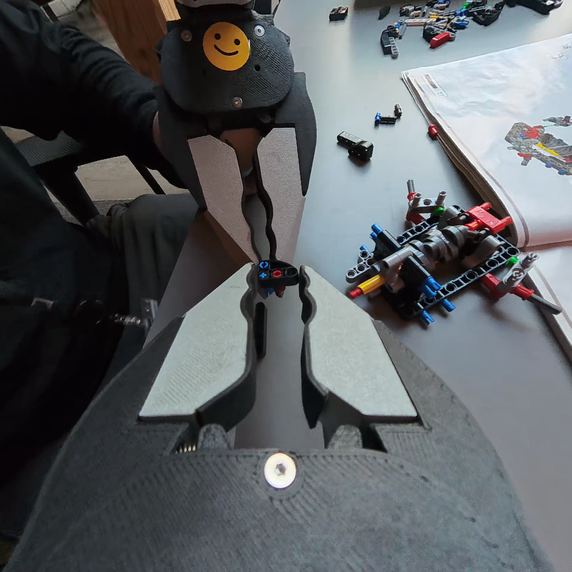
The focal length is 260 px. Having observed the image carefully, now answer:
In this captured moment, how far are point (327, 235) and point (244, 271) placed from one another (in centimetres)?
11.6

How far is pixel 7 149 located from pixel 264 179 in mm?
284

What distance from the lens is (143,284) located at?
0.37 metres

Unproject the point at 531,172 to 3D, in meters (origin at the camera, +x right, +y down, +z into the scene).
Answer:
(0.184, -0.084, 0.203)

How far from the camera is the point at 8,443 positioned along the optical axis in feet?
0.74

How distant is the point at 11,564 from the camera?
0.04m

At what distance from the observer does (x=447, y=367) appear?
15.7 cm

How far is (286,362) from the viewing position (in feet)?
0.56

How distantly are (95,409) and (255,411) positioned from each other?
11.2cm

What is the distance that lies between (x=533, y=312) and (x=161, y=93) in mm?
256

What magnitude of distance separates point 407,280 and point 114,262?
36.5cm

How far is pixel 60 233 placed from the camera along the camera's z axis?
0.28 metres

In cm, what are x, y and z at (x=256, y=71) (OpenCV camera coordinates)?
(-1.8, -12.1, 15.1)

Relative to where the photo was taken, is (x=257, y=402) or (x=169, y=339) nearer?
(x=169, y=339)

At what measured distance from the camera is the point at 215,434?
57 mm

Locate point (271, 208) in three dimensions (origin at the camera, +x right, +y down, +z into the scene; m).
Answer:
(-0.009, -0.047, 0.159)

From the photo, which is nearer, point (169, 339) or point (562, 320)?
point (169, 339)

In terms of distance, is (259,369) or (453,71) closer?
(259,369)

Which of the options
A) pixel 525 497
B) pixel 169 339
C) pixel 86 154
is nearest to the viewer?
pixel 169 339

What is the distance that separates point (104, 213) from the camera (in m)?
1.42

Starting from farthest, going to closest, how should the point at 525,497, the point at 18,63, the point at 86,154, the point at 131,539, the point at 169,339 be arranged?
the point at 86,154
the point at 18,63
the point at 525,497
the point at 169,339
the point at 131,539

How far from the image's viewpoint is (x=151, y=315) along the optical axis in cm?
35.1

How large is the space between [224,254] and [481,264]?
192mm
